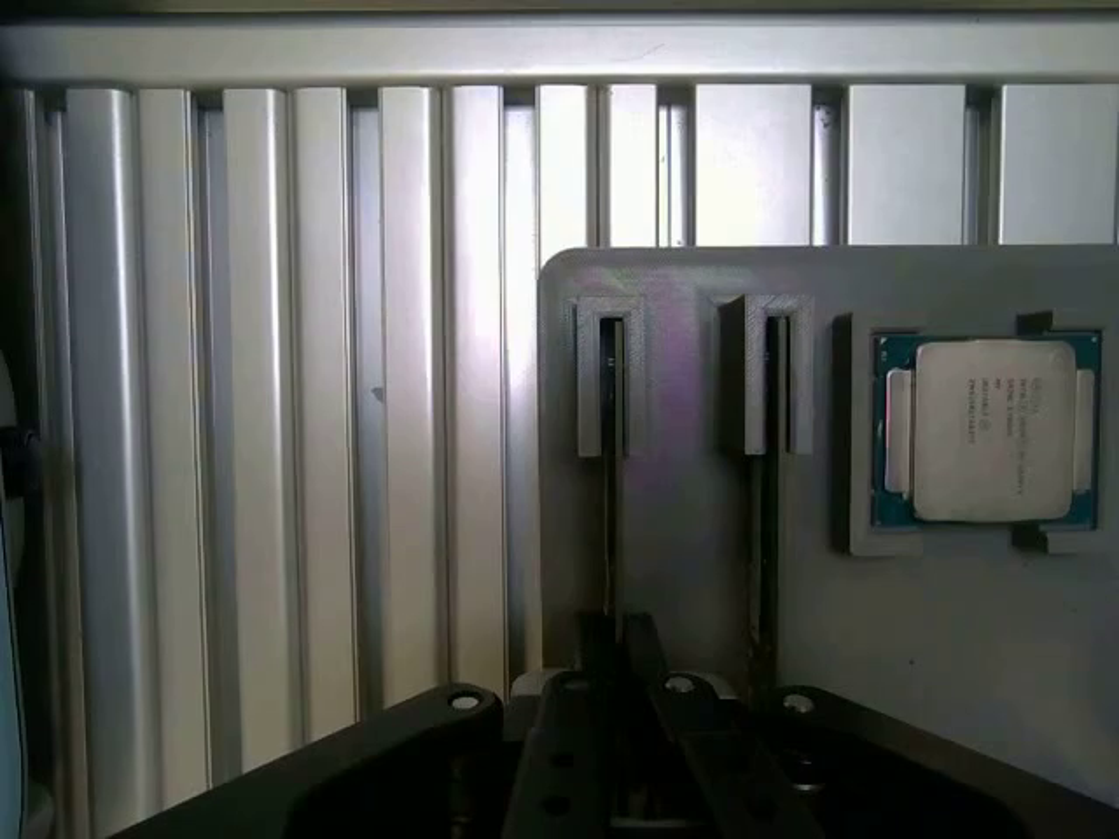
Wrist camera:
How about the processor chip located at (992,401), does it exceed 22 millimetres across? Yes
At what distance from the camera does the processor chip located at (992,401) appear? That's 16 centimetres.
